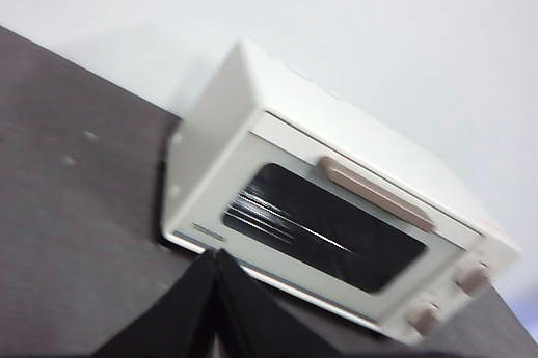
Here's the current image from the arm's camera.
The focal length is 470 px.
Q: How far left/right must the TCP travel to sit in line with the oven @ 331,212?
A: Right: 11.8 centimeters
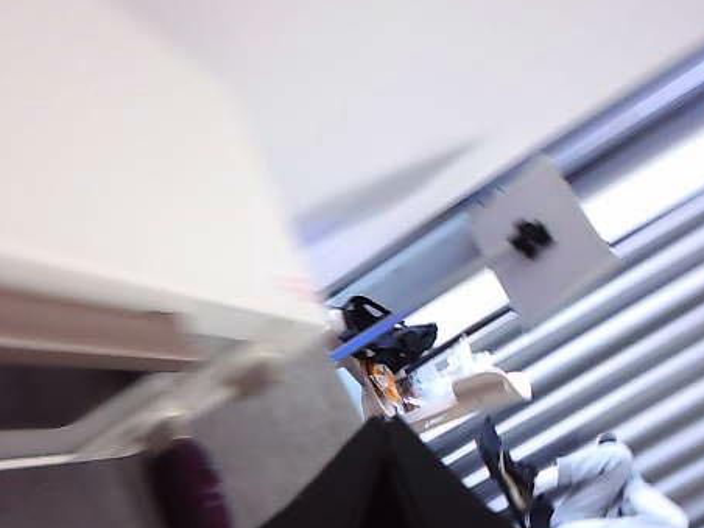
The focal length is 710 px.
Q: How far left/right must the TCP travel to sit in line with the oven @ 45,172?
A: Left: 14.1 centimeters
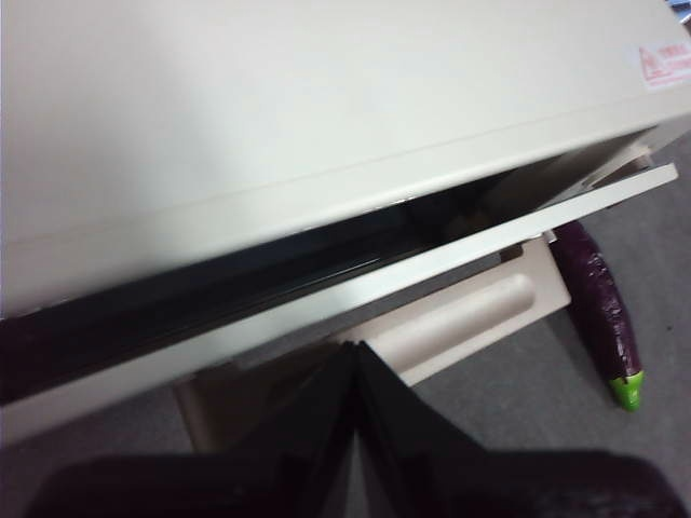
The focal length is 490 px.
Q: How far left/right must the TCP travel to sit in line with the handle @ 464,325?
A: Right: 3.6 centimeters
